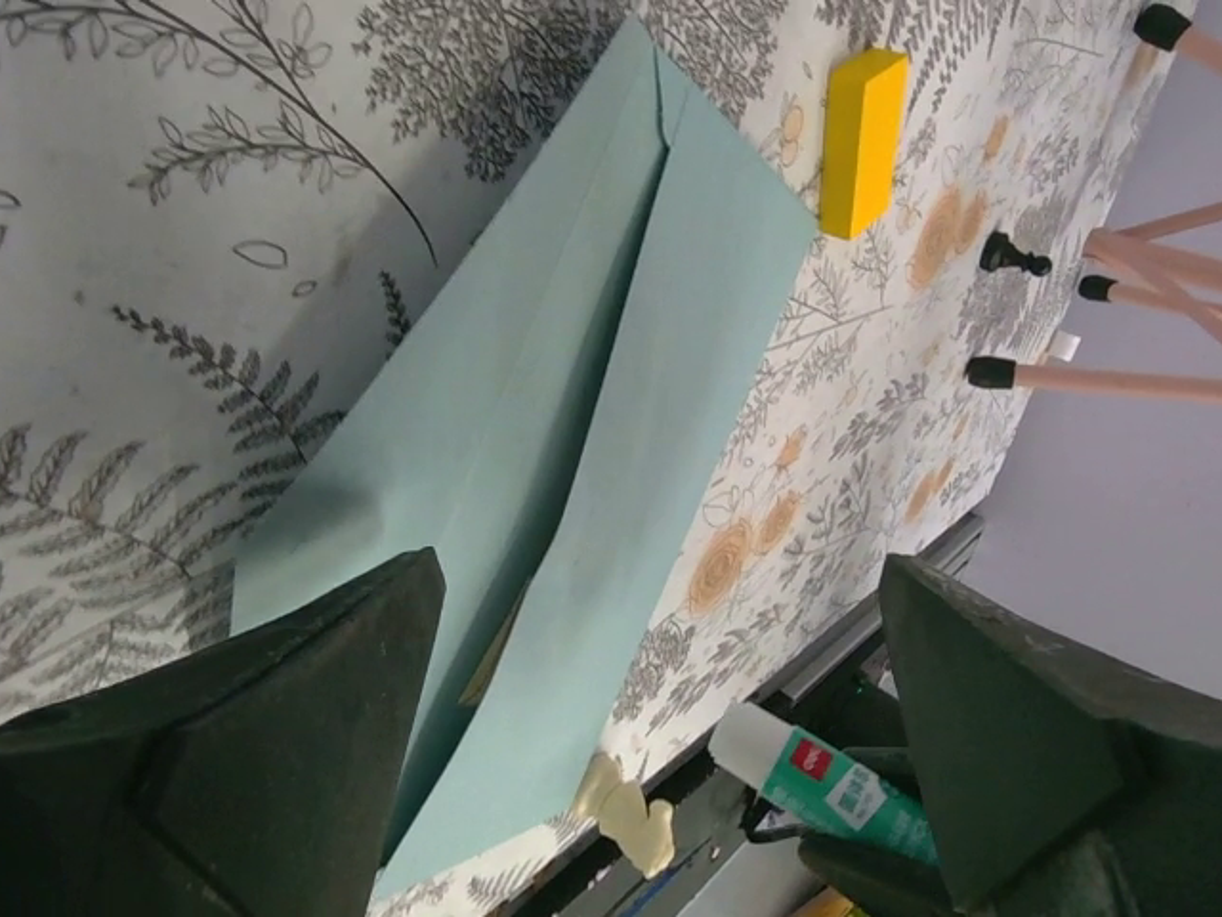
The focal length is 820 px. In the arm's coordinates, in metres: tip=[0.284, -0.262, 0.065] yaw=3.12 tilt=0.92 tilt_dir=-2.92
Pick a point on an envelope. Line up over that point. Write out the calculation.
Envelope: at (524, 447)
Where the gripper would land: (454, 454)
Error right in the picture ≈ 0.019 m
Error up in the picture ≈ -0.011 m
Picture right, in the arm's axes = (cos(yaw), sin(yaw)) = (cos(3.12), sin(3.12)) = (-1.000, 0.022)
Picture up, in the arm's axes = (-sin(yaw), cos(yaw)) = (-0.022, -1.000)
Move = error right * picture right + error up * picture up = 0.019 * (-1.000, 0.022) + (-0.011) * (-0.022, -1.000) = (-0.019, 0.011) m
New position = tip + move = (0.284, -0.262) + (-0.019, 0.011) = (0.265, -0.251) m
Distance to move = sqrt((-0.019)^2 + 0.011^2) = 0.022 m
Lined up before the move (within 0.02 m)? 0.022 >= 0.02, so no
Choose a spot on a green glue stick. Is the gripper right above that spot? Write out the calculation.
Green glue stick: at (827, 791)
Where the gripper would land: (454, 454)
Error right in the picture ≈ 0.024 m
Error up in the picture ≈ -0.075 m
Picture right, in the arm's axes = (cos(yaw), sin(yaw)) = (cos(3.12), sin(3.12)) = (-1.000, 0.022)
Picture up, in the arm's axes = (-sin(yaw), cos(yaw)) = (-0.022, -1.000)
Move = error right * picture right + error up * picture up = 0.024 * (-1.000, 0.022) + (-0.075) * (-0.022, -1.000) = (-0.022, 0.076) m
New position = tip + move = (0.284, -0.262) + (-0.022, 0.076) = (0.262, -0.186) m
Distance to move = sqrt((-0.022)^2 + 0.076^2) = 0.079 m
Lined up (within 0.02 m)? 0.079 >= 0.02, so no
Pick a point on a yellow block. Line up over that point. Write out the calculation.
Yellow block: at (867, 77)
Where the gripper would land: (454, 454)
Error right in the picture ≈ 0.148 m
Error up in the picture ≈ 0.049 m
Picture right, in the arm's axes = (cos(yaw), sin(yaw)) = (cos(3.12), sin(3.12)) = (-1.000, 0.022)
Picture up, in the arm's axes = (-sin(yaw), cos(yaw)) = (-0.022, -1.000)
Move = error right * picture right + error up * picture up = 0.148 * (-1.000, 0.022) + 0.049 * (-0.022, -1.000) = (-0.149, -0.046) m
New position = tip + move = (0.284, -0.262) + (-0.149, -0.046) = (0.135, -0.308) m
Distance to move = sqrt((-0.149)^2 + (-0.046)^2) = 0.156 m
Lined up before the move (within 0.02 m)? 0.156 >= 0.02, so no
